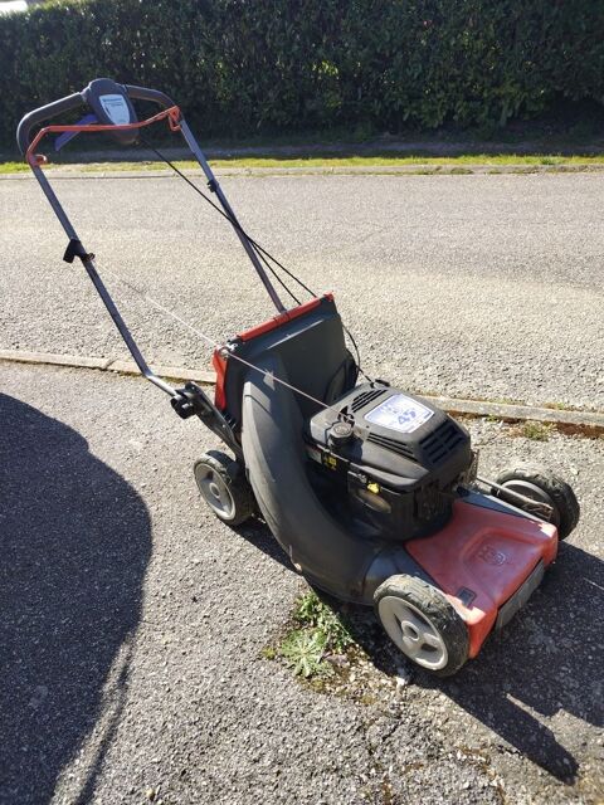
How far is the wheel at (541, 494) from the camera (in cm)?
148.3
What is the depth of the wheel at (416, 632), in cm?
122.1
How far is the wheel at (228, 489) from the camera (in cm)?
164.5
